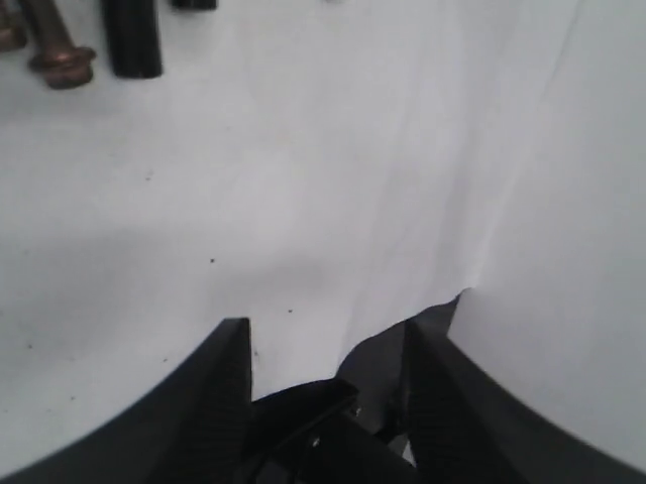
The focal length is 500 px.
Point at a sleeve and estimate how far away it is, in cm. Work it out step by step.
Position in the image: (131, 38)
Edges: (106, 41), (158, 36)
Apparent size = √((158 − 106)² + (41 − 36)²) = 52 px
Actual size ≈ 1.6 cm
Depth = focal length × actual size / apparent size = 500 × 1.6 / 52 = 15.4 cm
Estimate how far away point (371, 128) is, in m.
0.301
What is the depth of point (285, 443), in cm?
34.3
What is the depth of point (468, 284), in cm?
58.5
